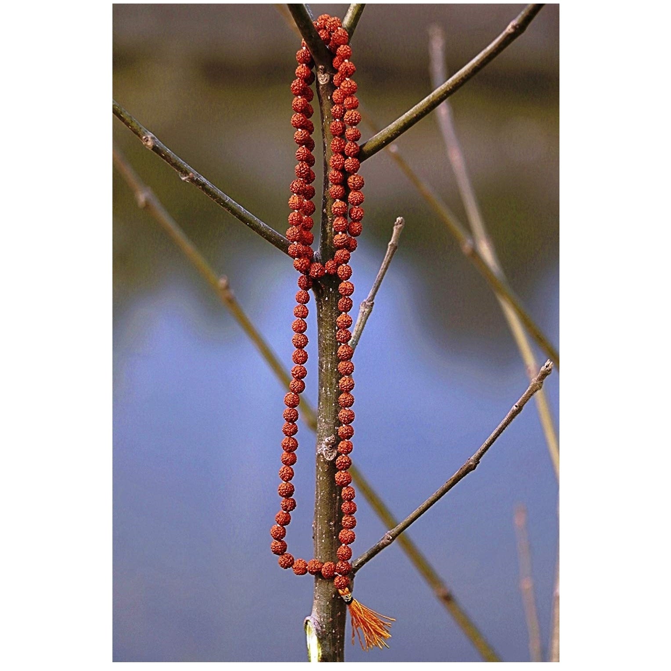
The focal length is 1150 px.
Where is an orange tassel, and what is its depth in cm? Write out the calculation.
Position in the image: (367, 623)
Edge pixels: (340, 589), (386, 647)
Span in the image = √((386 − 340)² + (647 − 589)²) = 74 px
Actual span ≈ 3.9 cm
Distance = focal length × actual span / span in the image = 1150 × 3.9 / 74 = 60.6 cm
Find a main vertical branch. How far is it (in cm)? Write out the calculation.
Position in the image: (326, 418)
Edge pixels: (326, 63), (326, 659)
Span in the image = 659 − 63 = 596 px
Actual span ≈ 29.6 cm
Distance = focal length × actual span / span in the image = 1150 × 29.6 / 596 = 57.1 cm
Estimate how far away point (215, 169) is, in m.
0.937
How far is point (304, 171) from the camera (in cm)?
58.7
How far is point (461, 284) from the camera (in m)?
0.947
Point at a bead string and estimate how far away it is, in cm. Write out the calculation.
Position in the image: (345, 291)
Edge pixels: (322, 19), (364, 648)
Span in the image = √((364 − 322)² + (648 − 19)²) = 630 px
Actual span ≈ 31.3 cm
Distance = focal length × actual span / span in the image = 1150 × 31.3 / 630 = 57.1 cm
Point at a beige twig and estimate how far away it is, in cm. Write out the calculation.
Position in the image: (486, 240)
Edge pixels: (432, 29), (556, 475)
Span in the image = √((556 − 432)² + (475 − 29)²) = 463 px
Actual span ≈ 30.6 cm
Distance = focal length × actual span / span in the image = 1150 × 30.6 / 463 = 76.0 cm
